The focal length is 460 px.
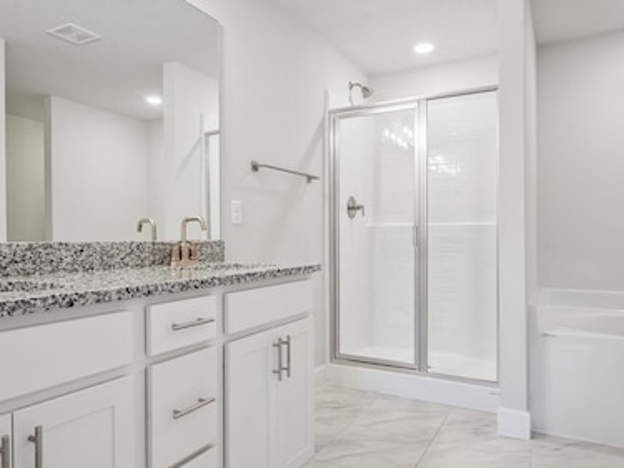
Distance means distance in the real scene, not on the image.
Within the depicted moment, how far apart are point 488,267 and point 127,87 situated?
2.24 metres

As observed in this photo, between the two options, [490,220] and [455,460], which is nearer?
[455,460]

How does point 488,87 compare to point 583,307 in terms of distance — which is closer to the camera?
point 488,87

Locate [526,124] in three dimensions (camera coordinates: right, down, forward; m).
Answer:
(1.13, -0.58, 2.46)

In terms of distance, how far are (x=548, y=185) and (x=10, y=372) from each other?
11.3ft

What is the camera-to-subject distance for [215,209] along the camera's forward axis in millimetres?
2190

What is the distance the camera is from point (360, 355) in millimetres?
3135

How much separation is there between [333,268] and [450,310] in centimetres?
80

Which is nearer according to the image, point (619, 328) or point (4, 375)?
point (4, 375)

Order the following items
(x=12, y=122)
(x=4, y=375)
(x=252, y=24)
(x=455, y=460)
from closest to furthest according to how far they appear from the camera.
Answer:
(x=4, y=375), (x=12, y=122), (x=455, y=460), (x=252, y=24)

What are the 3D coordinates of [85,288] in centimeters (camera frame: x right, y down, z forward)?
(-49, 12, 100)

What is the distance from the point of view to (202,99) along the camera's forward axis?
2089 mm

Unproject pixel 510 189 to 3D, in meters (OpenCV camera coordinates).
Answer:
(1.00, -0.23, 2.36)

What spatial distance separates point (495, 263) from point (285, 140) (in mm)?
1473

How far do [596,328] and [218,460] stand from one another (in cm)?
265

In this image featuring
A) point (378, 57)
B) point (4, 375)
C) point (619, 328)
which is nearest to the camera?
point (4, 375)

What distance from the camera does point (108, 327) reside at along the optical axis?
3.34 feet

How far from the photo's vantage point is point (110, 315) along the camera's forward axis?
1.02 metres

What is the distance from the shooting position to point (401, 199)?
3.13m

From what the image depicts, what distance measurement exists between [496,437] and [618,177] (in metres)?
1.99

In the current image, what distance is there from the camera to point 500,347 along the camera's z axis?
242 centimetres

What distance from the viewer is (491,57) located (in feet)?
11.4

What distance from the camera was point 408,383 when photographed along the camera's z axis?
289cm
